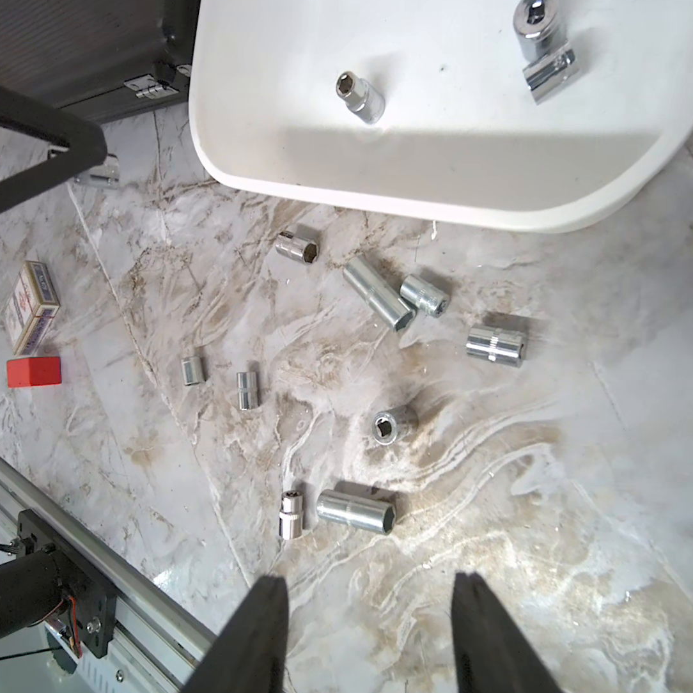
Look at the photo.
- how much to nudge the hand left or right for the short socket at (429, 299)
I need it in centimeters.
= 3 to the right
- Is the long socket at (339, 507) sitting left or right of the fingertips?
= left
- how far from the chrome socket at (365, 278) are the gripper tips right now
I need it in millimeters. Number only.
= 175
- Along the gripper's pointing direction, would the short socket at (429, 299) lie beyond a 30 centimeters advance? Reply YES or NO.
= NO
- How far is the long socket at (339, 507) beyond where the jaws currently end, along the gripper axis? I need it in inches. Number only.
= 5
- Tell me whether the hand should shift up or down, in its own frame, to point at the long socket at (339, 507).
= down
